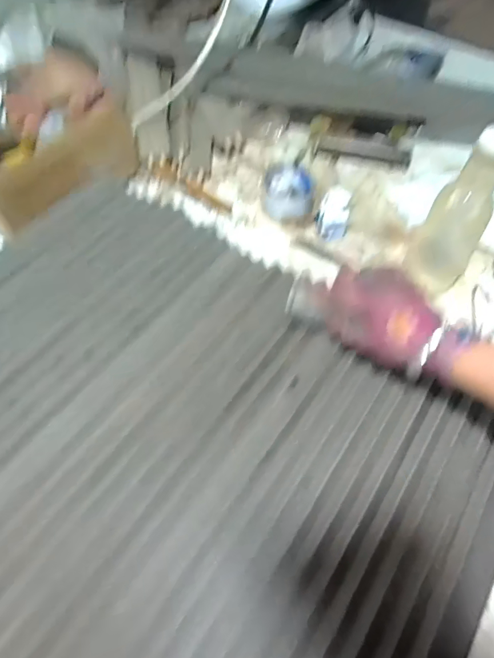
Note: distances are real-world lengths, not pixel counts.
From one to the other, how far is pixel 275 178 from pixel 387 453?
0.447 m

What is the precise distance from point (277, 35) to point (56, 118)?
0.483 meters

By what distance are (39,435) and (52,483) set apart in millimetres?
53

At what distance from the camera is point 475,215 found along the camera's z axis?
489 mm

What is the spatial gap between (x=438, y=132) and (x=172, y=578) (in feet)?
2.870

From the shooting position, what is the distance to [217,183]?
729mm

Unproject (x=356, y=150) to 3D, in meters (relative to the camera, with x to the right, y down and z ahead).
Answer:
(0.203, -0.330, 0.770)

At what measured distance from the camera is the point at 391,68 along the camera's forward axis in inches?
33.12

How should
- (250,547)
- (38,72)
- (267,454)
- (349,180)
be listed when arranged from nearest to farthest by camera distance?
1. (250,547)
2. (267,454)
3. (38,72)
4. (349,180)

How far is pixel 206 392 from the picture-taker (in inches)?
17.43

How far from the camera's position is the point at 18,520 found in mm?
378

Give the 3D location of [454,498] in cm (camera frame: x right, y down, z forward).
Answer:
(19.7, 16.1, 38.7)

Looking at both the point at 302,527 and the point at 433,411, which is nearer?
the point at 302,527

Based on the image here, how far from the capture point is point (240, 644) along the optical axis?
329 mm

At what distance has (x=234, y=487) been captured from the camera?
39.2 centimetres

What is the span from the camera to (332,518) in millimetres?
374

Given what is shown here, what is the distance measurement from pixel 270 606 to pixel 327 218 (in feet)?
1.631

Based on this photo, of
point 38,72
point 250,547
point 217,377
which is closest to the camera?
point 250,547

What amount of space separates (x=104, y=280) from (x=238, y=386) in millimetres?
209

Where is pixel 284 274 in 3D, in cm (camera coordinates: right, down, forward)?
(4.9, -7.0, 53.6)

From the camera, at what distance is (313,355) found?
0.462 meters

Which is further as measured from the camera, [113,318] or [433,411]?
[113,318]

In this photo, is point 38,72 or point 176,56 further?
point 176,56
